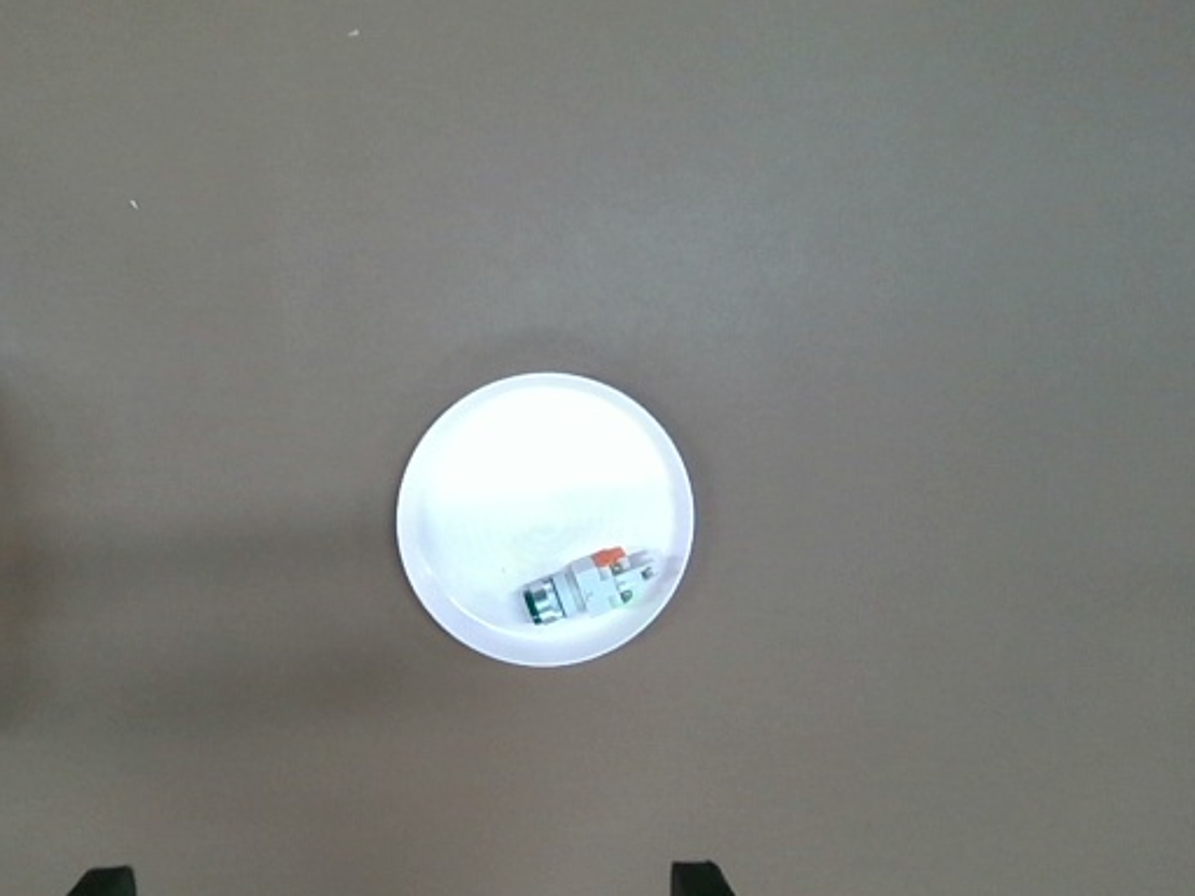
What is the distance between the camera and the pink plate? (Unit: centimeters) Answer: Approx. 56.8 centimeters
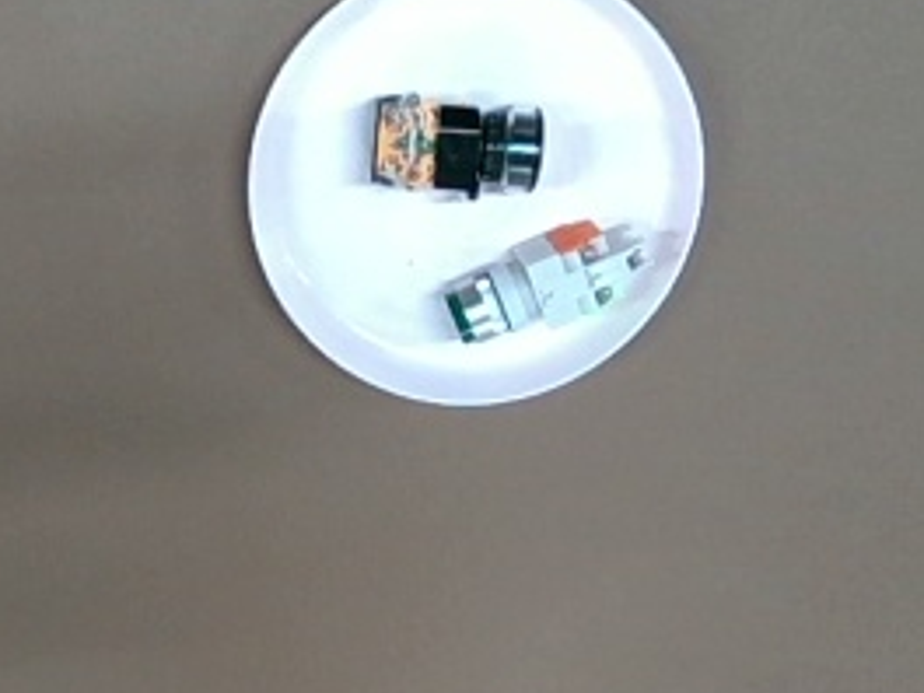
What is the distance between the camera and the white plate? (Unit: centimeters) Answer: Approx. 56.7 centimeters
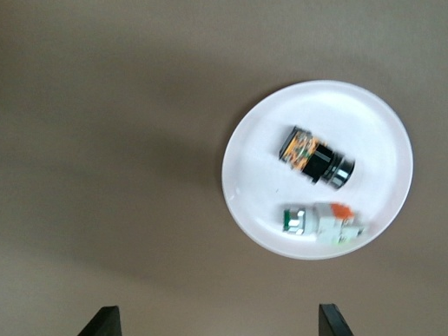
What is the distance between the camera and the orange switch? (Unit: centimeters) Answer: Approx. 30.6 centimeters
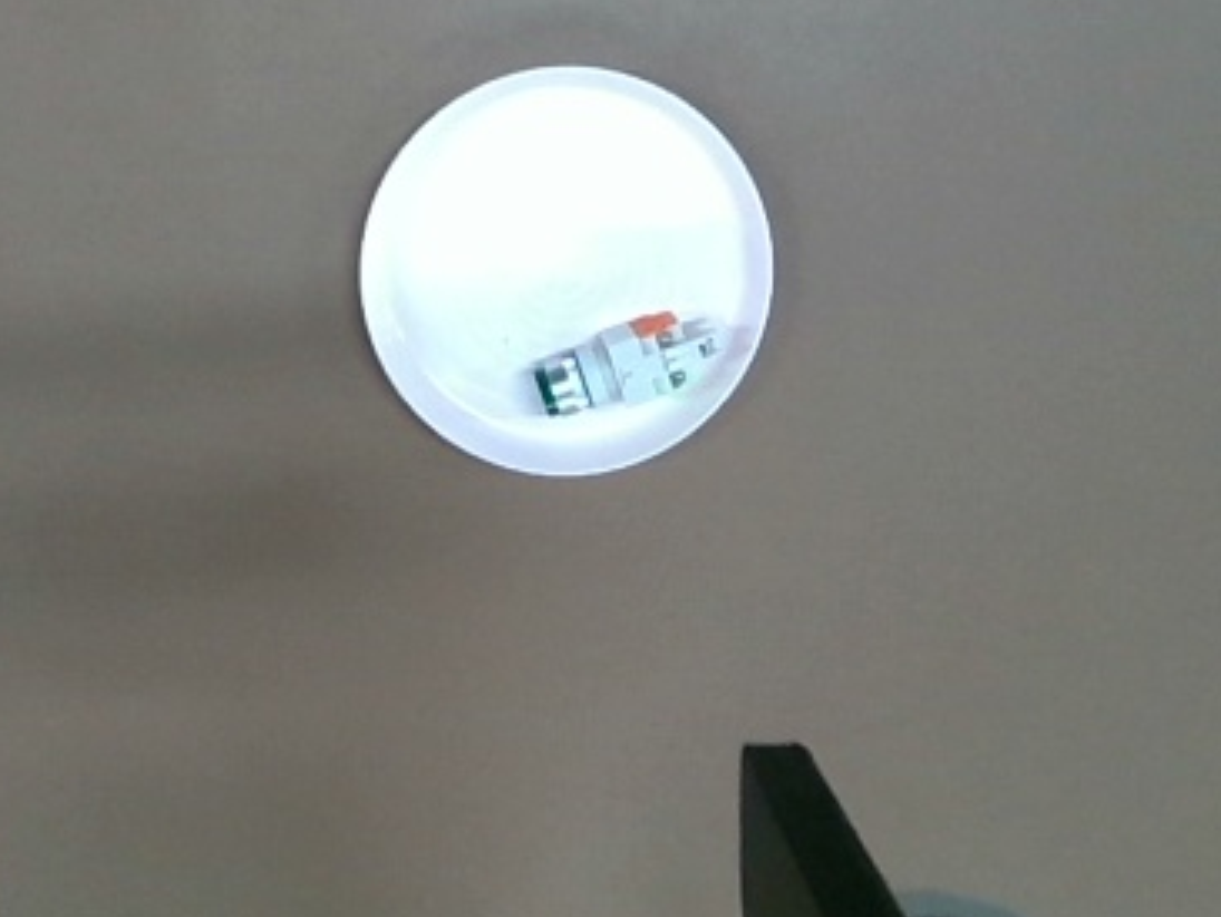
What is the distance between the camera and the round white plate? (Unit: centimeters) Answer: Approx. 58.6 centimeters
